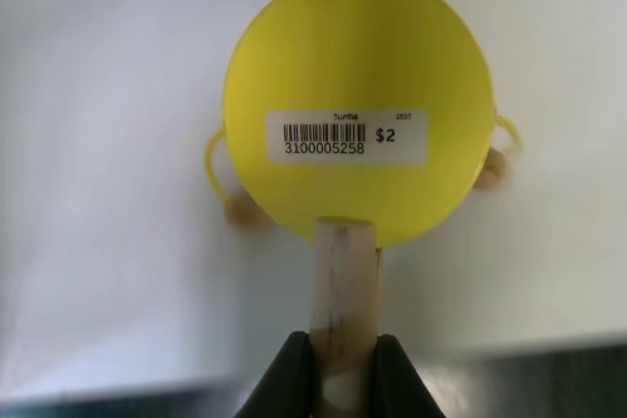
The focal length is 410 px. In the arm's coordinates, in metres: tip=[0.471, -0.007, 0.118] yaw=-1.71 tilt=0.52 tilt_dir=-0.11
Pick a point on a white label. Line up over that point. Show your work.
White label: at (347, 134)
Where the gripper would land: (343, 341)
Offset right in the picture ≈ 0.000 m
Offset up in the picture ≈ 0.045 m
Picture right, in the arm's axes = (cos(yaw), sin(yaw)) = (cos(-1.71), sin(-1.71)) = (-0.139, -0.990)
Picture up, in the arm's axes = (-sin(yaw), cos(yaw)) = (0.990, -0.139)
Move = offset right × picture right + offset up × picture up = 0.000 × (-0.139, -0.990) + 0.045 × (0.990, -0.139) = (0.045, -0.006) m
Target = tip + move = (0.471, -0.007) + (0.045, -0.006) = (0.516, -0.013) m
Length of the move = √(0.045² + (-0.006)²) = 0.045 m
Lined up to begin with (within 0.02 m)? 0.045 ≥ 0.02, so no
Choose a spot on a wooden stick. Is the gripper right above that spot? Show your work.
Wooden stick: at (347, 298)
Where the gripper would land: (343, 341)
Offset right in the picture ≈ 0.000 m
Offset up in the picture ≈ 0.012 m
Picture right, in the arm's axes = (cos(yaw), sin(yaw)) = (cos(-1.71), sin(-1.71)) = (-0.139, -0.990)
Picture up, in the arm's axes = (-sin(yaw), cos(yaw)) = (0.990, -0.139)
Move = offset right × picture right + offset up × picture up = 0.000 × (-0.139, -0.990) + 0.012 × (0.990, -0.139) = (0.012, -0.002) m
Target = tip + move = (0.471, -0.007) + (0.012, -0.002) = (0.483, -0.009) m
Length of the move = √(0.012² + (-0.002)²) = 0.012 m
Lined up (within 0.02 m)? 0.012 < 0.02, so yes
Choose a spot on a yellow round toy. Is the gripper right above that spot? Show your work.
Yellow round toy: at (357, 111)
Where the gripper would land: (343, 341)
Offset right in the picture ≈ 0.002 m
Offset up in the picture ≈ 0.051 m
Picture right, in the arm's axes = (cos(yaw), sin(yaw)) = (cos(-1.71), sin(-1.71)) = (-0.139, -0.990)
Picture up, in the arm's axes = (-sin(yaw), cos(yaw)) = (0.990, -0.139)
Move = offset right × picture right + offset up × picture up = 0.002 × (-0.139, -0.990) + 0.051 × (0.990, -0.139) = (0.050, -0.009) m
Target = tip + move = (0.471, -0.007) + (0.050, -0.009) = (0.521, -0.016) m
Length of the move = √(0.050² + (-0.009)²) = 0.051 m
Lined up (within 0.02 m)? 0.051 ≥ 0.02, so no
